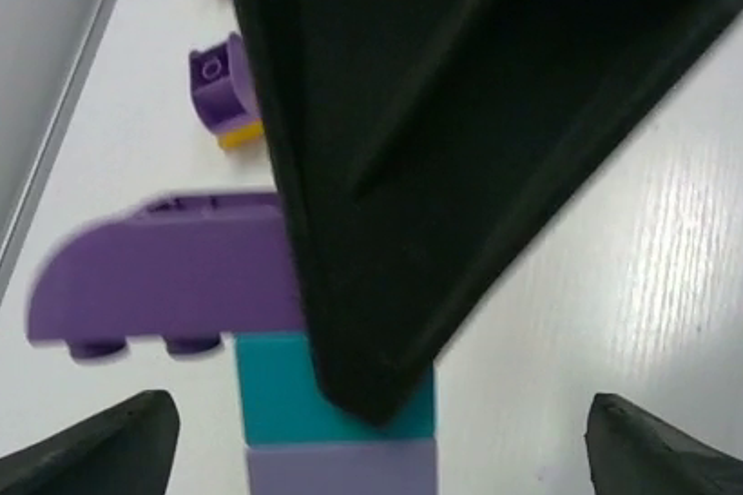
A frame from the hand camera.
1. If you subtract the horizontal image position of the pale purple brick at x=343, y=494 from that of the small purple brick at x=216, y=77, measured from the left edge, is the result positive?
No.
2. Which direction in the camera image, right or left, would you advise sending the gripper so it ends up nearer the small purple brick at x=216, y=77?
Left.
3. Calling sorted(objects, key=lambda o: o.y) on pixel coordinates with y pointing down, which is last, the teal brick at x=278, y=397 or the pale purple brick at x=343, y=494?
The pale purple brick.
